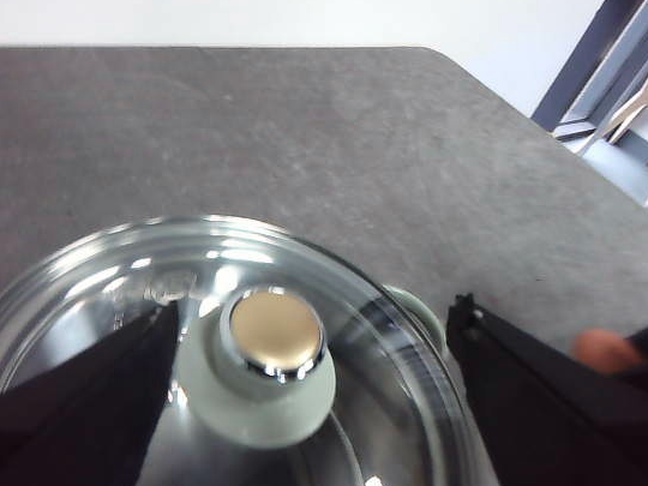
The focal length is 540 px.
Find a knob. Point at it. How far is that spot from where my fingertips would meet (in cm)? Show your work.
Where the fingertips would meet: at (314, 316), depth: about 13.3 cm
Knob: at (275, 334), depth: about 22.3 cm
Forward = object depth - fingertip depth = 22.3 - 13.3 = 9.0 cm
Right of the fingertips: about -1.6 cm
Down from the fingertips: about 2.6 cm
Straight-line distance = sqrt(forward^2 + right^2 + down^2) = sqrt(9.0^2 + (-1.6)^2 + 2.6^2) = 9.5 cm
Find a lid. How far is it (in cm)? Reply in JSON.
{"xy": [102, 303], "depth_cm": 29.9}
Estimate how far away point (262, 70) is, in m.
0.783
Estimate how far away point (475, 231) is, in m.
0.661
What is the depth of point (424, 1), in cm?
97.5
